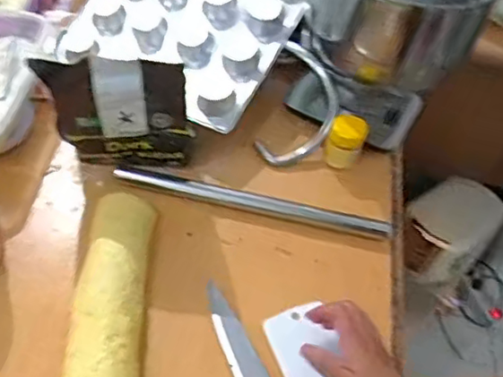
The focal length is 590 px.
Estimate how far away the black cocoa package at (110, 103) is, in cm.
71.9
